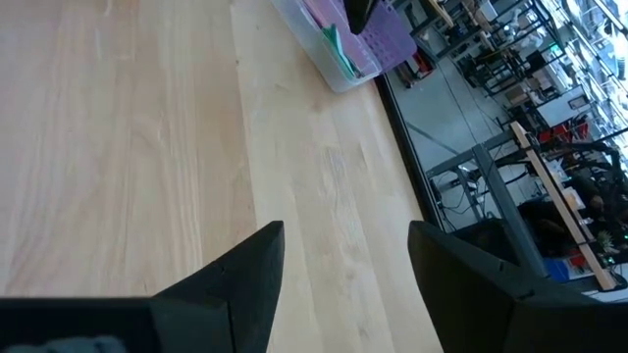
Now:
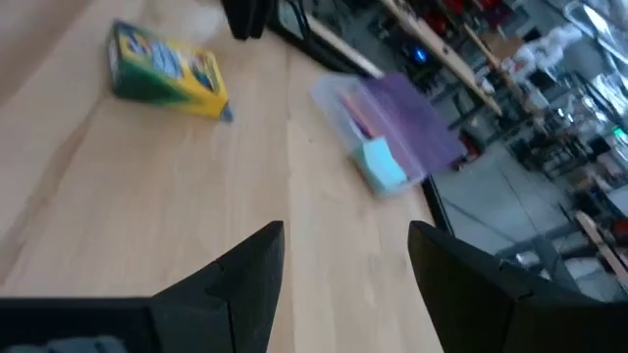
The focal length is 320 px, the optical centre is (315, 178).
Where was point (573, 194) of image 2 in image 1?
[509, 109]
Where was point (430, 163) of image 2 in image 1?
[384, 60]
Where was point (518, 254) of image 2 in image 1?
[460, 165]
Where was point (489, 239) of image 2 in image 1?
[436, 153]
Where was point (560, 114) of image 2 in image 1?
[506, 29]
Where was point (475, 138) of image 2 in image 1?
[426, 53]
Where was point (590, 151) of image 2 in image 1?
[528, 67]
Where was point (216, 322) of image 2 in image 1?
on the gripper
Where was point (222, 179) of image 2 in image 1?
[158, 60]
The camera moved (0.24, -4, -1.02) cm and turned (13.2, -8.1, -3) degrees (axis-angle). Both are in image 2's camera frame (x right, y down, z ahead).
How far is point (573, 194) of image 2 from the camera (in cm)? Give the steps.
In image 1: (509, 109)
Lens distortion: small
Without the rotation = (509, 109) rotated by (-13.2, 8.1, 3) degrees = (574, 193)
Disparity in x = 574 − 573 = 1 px, too small to triangulate
Depth ≈ 466.6 cm
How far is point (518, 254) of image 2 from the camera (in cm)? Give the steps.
In image 1: (460, 165)
Lens distortion: small
Without the rotation = (460, 165) rotated by (-13.2, 8.1, 3) degrees = (521, 251)
Disparity in x = 521 − 518 = 3 px, too small to triangulate
Depth ≈ 241.2 cm
